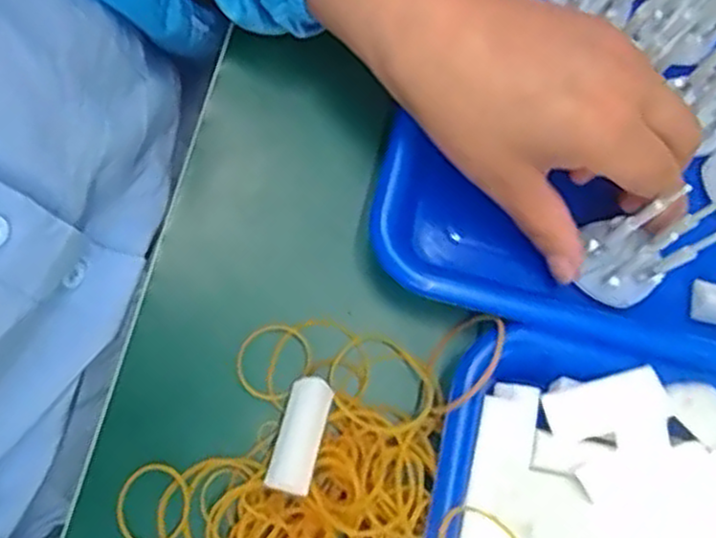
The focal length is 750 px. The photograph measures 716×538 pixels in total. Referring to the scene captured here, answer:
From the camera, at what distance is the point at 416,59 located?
0.295 meters

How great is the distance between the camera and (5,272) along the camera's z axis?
0.845 feet

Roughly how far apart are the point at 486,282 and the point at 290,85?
136 millimetres

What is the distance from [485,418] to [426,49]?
15.0 cm

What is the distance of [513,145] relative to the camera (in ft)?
0.967

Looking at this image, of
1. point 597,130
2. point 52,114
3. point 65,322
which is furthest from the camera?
point 65,322

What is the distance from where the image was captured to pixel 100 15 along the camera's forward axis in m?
0.275

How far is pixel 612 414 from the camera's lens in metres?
0.315

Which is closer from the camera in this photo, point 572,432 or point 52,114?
point 52,114

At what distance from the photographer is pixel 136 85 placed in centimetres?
31.5

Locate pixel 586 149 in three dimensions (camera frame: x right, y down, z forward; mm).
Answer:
(85, -46, 290)

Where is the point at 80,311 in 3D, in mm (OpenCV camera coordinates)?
(-123, 19, 321)

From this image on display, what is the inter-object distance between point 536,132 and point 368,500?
15.7cm

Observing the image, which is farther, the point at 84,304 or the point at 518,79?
the point at 84,304

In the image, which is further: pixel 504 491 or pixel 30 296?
pixel 504 491

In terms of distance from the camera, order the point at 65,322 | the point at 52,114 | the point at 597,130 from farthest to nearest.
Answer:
the point at 65,322 > the point at 597,130 > the point at 52,114

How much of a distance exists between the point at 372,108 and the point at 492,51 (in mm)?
84

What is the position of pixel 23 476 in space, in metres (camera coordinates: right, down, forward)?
(-0.151, 0.093, 0.328)

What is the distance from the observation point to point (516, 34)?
292 mm

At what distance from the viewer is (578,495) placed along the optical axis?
0.306 meters

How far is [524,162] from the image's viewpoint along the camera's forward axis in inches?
11.77

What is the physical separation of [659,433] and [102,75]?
26.0 centimetres

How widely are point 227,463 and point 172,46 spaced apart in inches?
7.53
